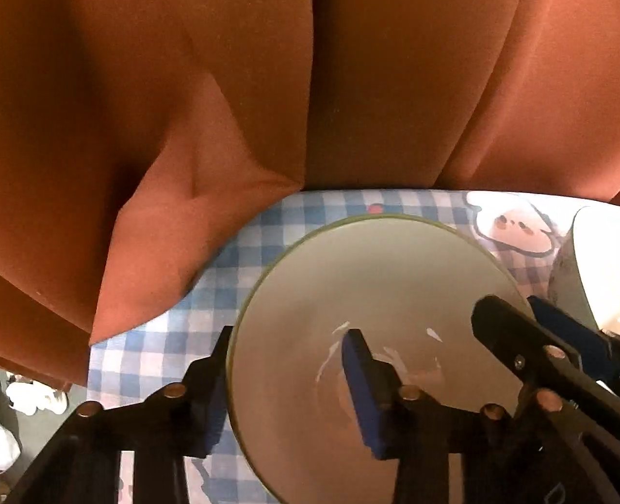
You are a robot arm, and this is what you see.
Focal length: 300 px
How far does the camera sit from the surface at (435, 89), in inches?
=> 5.5 in.
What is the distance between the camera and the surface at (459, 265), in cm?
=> 12.1 cm or so.
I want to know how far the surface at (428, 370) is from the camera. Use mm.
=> 133 mm or so.
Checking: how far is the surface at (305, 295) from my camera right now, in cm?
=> Approximately 11.9 cm.
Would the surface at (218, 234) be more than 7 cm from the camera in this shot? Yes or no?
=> Yes
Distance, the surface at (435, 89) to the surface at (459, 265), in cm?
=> Close to 9.8 cm.
